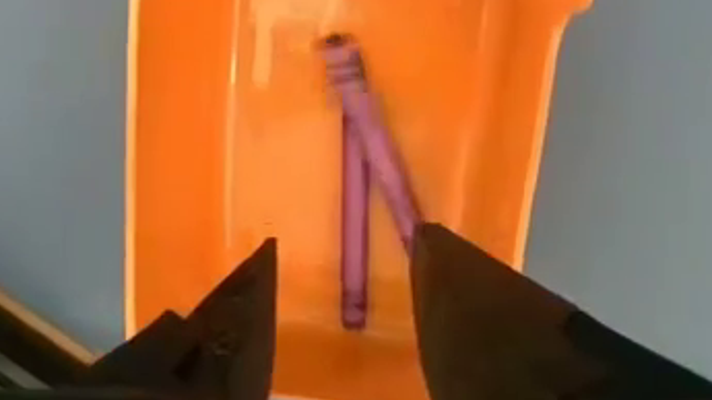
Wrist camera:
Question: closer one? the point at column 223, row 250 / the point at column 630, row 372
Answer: The point at column 630, row 372

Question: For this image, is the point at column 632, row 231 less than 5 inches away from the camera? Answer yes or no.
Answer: No

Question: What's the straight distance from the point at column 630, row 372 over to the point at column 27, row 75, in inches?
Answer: Approximately 8.5 inches

